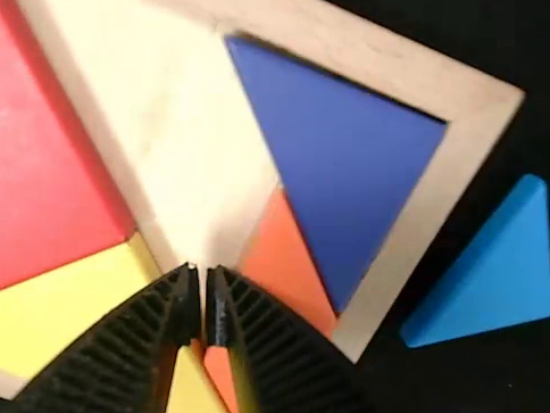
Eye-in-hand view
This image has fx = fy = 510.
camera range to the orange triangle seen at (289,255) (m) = 0.121
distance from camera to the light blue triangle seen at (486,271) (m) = 0.120
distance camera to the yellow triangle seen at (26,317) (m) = 0.128
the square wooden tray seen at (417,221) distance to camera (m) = 0.118
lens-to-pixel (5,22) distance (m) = 0.102
